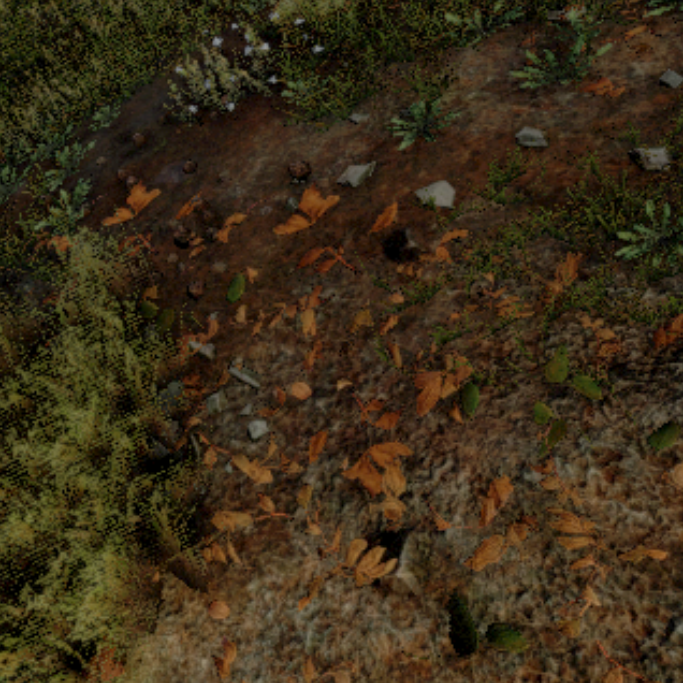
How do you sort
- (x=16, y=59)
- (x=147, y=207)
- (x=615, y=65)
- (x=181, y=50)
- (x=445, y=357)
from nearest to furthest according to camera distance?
(x=445, y=357) → (x=615, y=65) → (x=147, y=207) → (x=181, y=50) → (x=16, y=59)

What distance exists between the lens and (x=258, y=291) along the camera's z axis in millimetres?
2071

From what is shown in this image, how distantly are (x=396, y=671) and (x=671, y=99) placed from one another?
1.61 m

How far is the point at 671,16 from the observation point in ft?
7.19

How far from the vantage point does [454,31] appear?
2.46 m

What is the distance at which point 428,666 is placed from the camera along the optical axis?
136cm

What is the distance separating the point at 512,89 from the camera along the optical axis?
7.32 feet

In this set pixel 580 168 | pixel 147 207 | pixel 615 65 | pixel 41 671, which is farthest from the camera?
pixel 147 207

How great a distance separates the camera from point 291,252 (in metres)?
2.12

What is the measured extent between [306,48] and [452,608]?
2340mm

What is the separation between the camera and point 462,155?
212 cm

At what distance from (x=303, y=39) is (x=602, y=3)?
3.81 ft

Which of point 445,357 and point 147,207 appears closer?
point 445,357

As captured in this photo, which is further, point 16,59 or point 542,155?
point 16,59

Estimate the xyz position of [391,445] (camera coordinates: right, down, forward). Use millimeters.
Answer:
(99, 224, 1619)

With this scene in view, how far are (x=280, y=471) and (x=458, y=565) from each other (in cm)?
46

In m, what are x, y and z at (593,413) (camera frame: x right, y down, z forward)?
(0.50, 0.14, 1.54)

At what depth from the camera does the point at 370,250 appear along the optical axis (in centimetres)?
202

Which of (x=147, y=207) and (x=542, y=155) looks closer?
(x=542, y=155)

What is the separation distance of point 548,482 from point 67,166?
2503mm

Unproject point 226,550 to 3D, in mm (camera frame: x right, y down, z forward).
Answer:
(-275, 473, 1614)

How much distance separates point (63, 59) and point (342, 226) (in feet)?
8.00

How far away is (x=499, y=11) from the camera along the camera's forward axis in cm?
244
